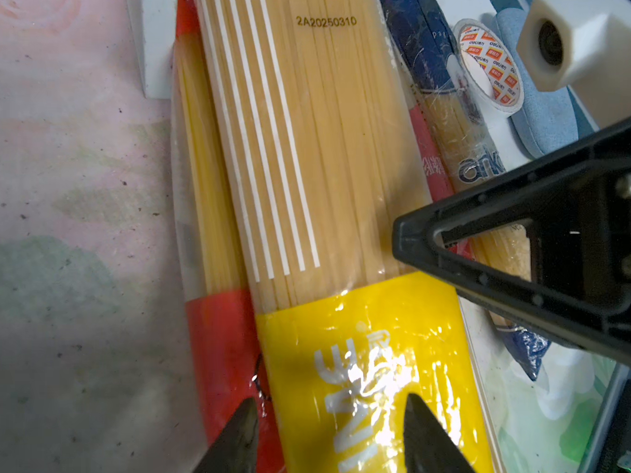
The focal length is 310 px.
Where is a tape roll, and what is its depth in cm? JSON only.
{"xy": [484, 55], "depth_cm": 30.5}
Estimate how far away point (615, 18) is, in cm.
10.8
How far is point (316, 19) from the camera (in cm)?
13.2
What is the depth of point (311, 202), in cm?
11.9
